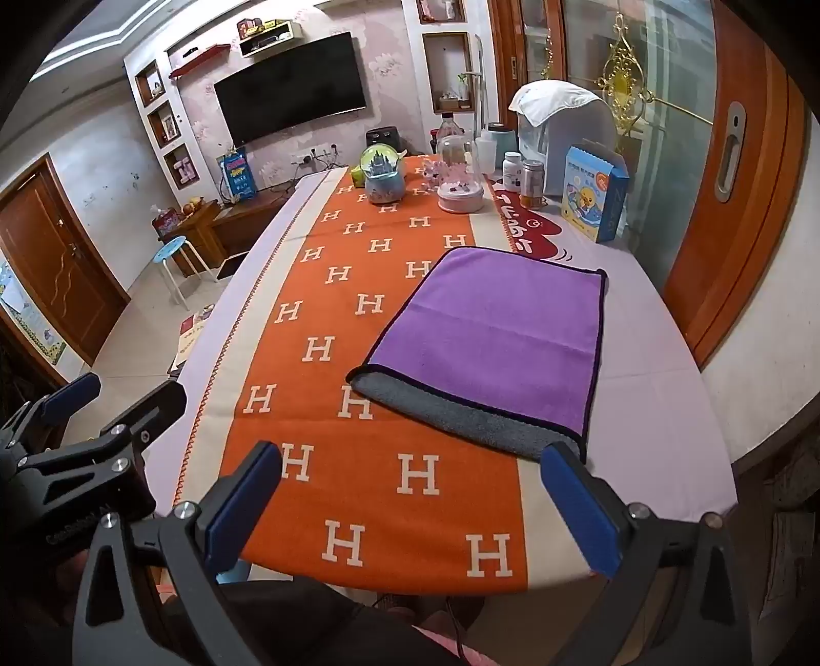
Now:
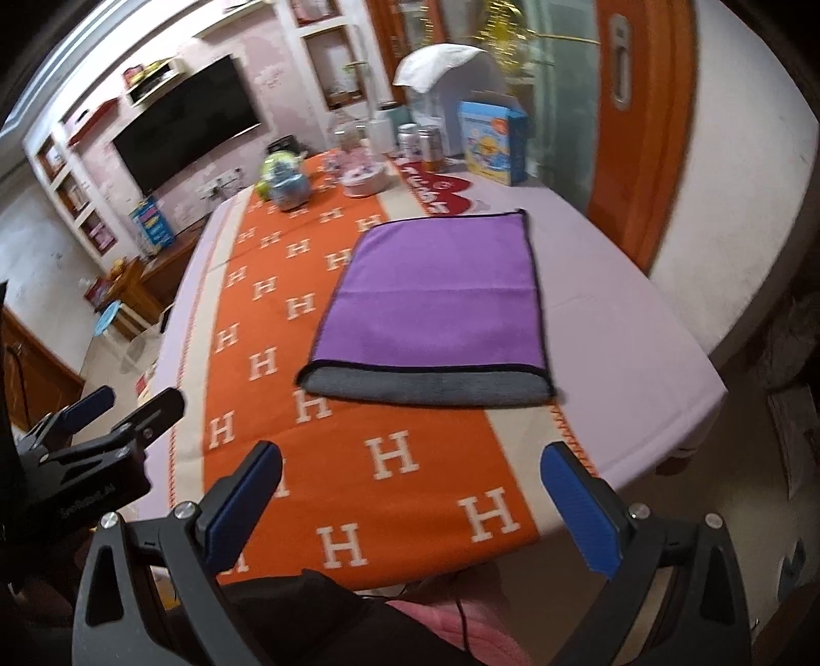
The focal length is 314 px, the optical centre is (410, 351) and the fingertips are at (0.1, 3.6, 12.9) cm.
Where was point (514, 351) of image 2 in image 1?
[560, 412]
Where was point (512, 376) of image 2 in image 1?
[551, 435]
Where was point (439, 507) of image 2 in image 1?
[445, 535]
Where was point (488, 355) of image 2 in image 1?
[536, 409]
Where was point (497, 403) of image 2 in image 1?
[530, 456]
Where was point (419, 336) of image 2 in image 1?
[477, 370]
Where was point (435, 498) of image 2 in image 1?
[445, 526]
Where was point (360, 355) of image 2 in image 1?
[415, 372]
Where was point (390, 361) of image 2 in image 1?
[443, 387]
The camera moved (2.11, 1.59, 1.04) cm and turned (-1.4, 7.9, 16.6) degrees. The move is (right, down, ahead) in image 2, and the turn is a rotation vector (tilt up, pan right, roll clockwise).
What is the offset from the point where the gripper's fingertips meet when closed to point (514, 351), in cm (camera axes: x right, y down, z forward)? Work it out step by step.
Match in image 1: (560, 412)
Lens distortion: too large to triangulate
Estimated depth ≈ 34.9 cm
Right of the camera ≈ 12.0 cm
Down from the camera ≈ 0.0 cm
Offset = (right, down, depth) − fingertips = (12.0, 0.0, 34.9) − (0.1, 3.6, 12.9) = (11.9, -3.6, 22.0) cm
Between the fingers? no
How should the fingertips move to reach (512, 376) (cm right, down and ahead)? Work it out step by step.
Match in image 1: (551, 435)
Lens distortion: too large to triangulate
Estimated depth ≈ 31.6 cm
Right of the camera ≈ 10.6 cm
Down from the camera ≈ 2.6 cm
Offset = (right, down, depth) − fingertips = (10.6, 2.6, 31.6) − (0.1, 3.6, 12.9) = (10.5, -1.0, 18.7) cm
Between the fingers? no
